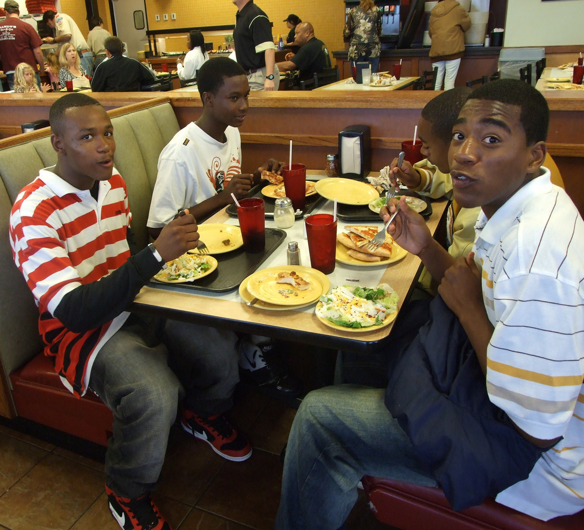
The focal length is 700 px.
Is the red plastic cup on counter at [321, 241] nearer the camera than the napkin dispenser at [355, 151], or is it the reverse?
The red plastic cup on counter
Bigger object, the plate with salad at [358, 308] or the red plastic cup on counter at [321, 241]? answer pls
The plate with salad
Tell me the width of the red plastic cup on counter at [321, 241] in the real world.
Approx. 0.07 m
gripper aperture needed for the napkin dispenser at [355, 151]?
Approx. 0.11 m
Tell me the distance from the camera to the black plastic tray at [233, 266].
Approx. 1.83 m
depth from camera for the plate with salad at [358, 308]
Approx. 1.59 m
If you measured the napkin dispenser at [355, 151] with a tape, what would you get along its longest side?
Approx. 0.18 m
